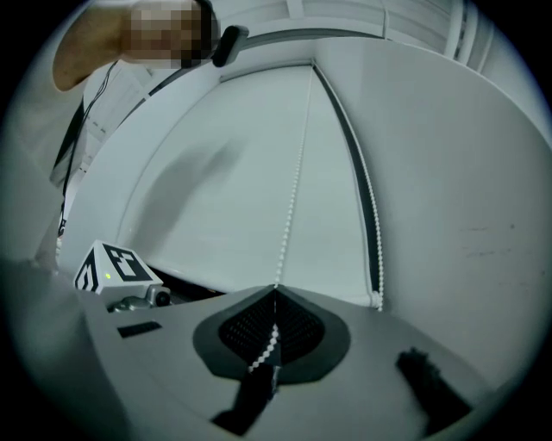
### By how much does the camera's distance to pixel (275, 239) exceed its distance to pixel (279, 290)?
Estimated 122 millimetres.

### Is distance camera to pixel (298, 295) smaller than 140 millimetres? Return a boolean.
True

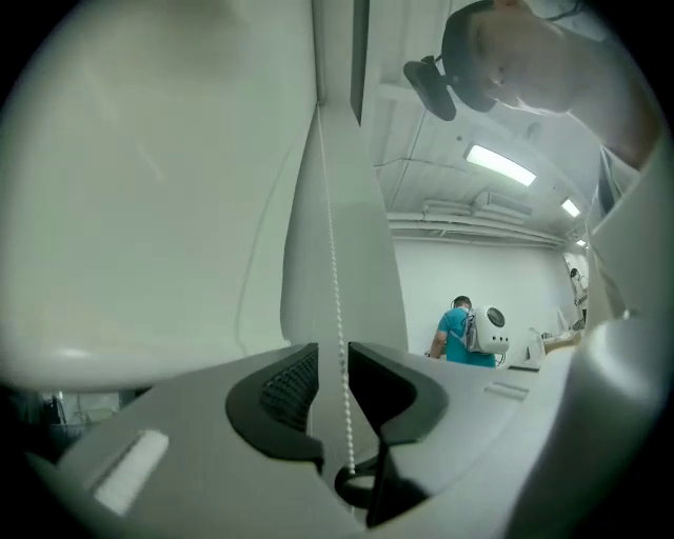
### Is distance camera to pixel (432, 219) smaller than 800 millimetres? Return a boolean.
False

